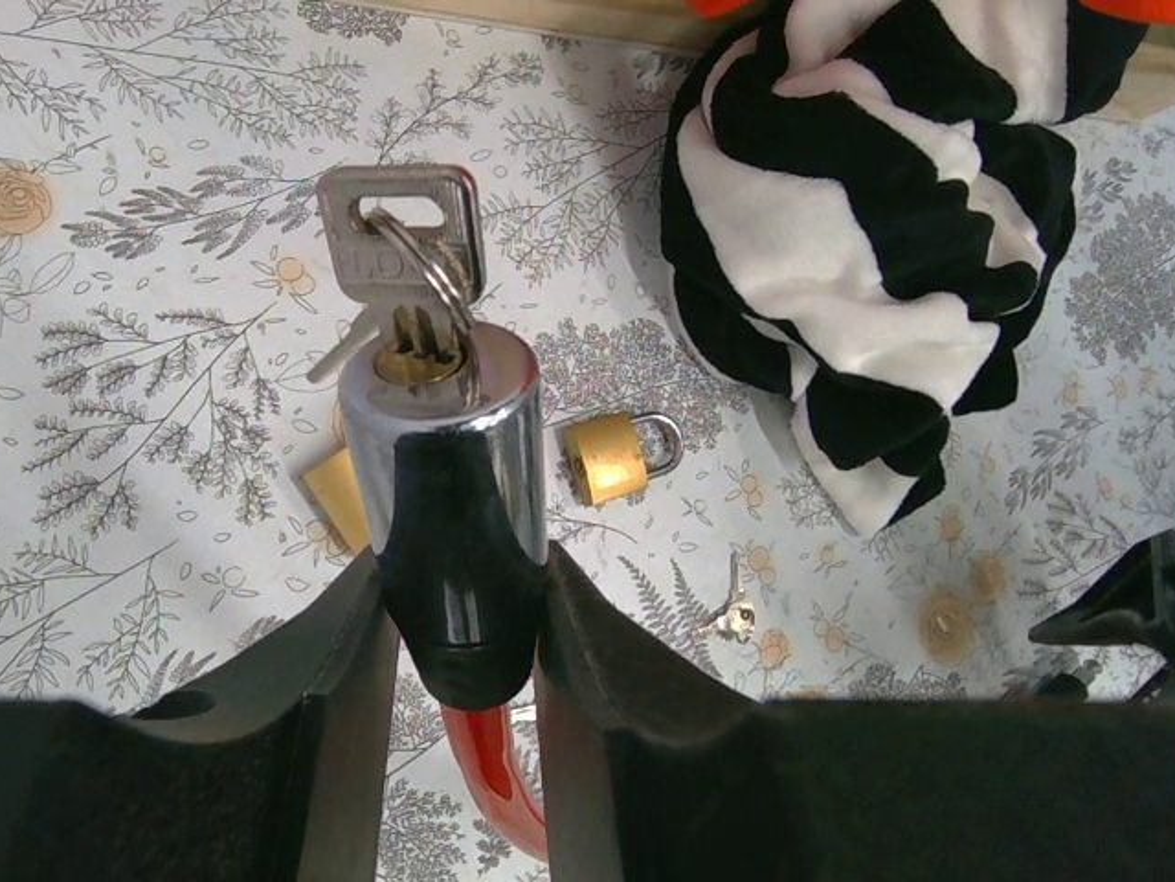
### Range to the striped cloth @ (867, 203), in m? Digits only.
0.317

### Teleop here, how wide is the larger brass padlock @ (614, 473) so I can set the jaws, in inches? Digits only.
1.4

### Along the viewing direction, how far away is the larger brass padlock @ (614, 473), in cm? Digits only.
35.0

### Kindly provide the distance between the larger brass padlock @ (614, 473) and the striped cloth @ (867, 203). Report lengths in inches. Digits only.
5.9

